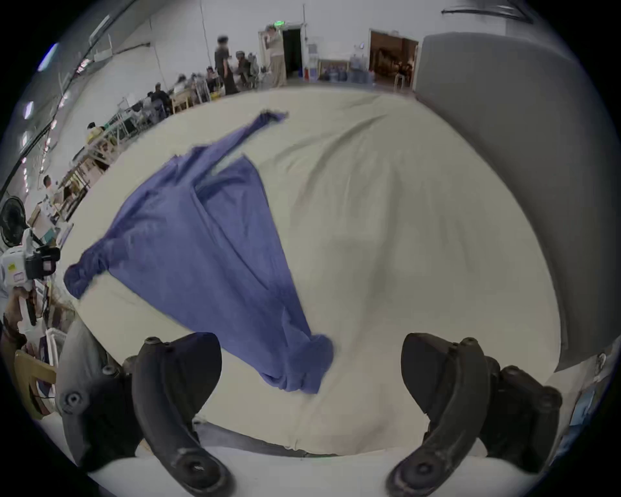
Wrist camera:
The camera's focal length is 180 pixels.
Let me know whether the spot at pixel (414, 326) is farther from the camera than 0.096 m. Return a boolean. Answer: true
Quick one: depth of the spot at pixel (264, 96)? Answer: around 0.795 m
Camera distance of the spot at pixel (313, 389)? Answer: around 0.148 m
